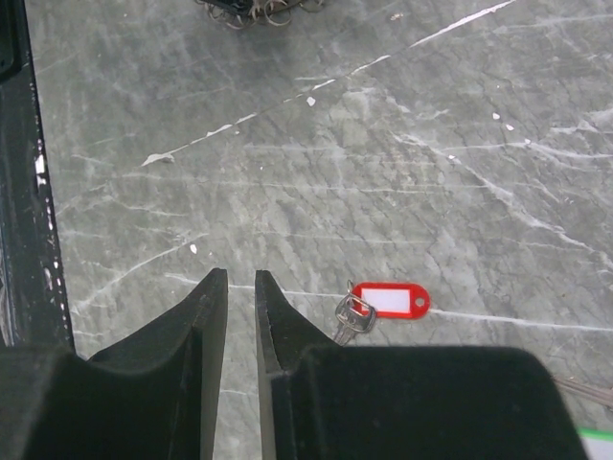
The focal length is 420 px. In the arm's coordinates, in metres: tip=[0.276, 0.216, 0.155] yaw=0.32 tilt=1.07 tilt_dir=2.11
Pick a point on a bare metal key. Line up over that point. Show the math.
Bare metal key: at (355, 321)
Spot straight below the gripper: (326, 287)
Error right in the image ≈ 0.019 m
Error up in the image ≈ -0.022 m
Image right, in the arm's axes = (cos(yaw), sin(yaw)) = (cos(0.32), sin(0.32)) = (0.949, 0.315)
Image up, in the arm's axes = (-sin(yaw), cos(yaw)) = (-0.315, 0.949)
Move = error right × image right + error up × image up = 0.019 × (0.949, 0.315) + (-0.022) × (-0.315, 0.949) = (0.025, -0.015) m
Goal = tip + move = (0.276, 0.216) + (0.025, -0.015) = (0.301, 0.201) m
Distance to move = √(0.025² + (-0.015)²) = 0.029 m
Lined up already (within 0.02 m)? 0.029 ≥ 0.02, so no
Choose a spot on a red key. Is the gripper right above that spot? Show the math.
Red key: at (397, 299)
Spot straight below the gripper: (326, 287)
Error right in the image ≈ 0.047 m
Error up in the image ≈ -0.008 m
Image right, in the arm's axes = (cos(yaw), sin(yaw)) = (cos(0.32), sin(0.32)) = (0.949, 0.315)
Image up, in the arm's axes = (-sin(yaw), cos(yaw)) = (-0.315, 0.949)
Move = error right × image right + error up × image up = 0.047 × (0.949, 0.315) + (-0.008) × (-0.315, 0.949) = (0.047, 0.007) m
Goal = tip + move = (0.276, 0.216) + (0.047, 0.007) = (0.323, 0.223) m
Distance to move = √(0.047² + 0.007²) = 0.048 m
Lined up (within 0.02 m)? 0.048 ≥ 0.02, so no
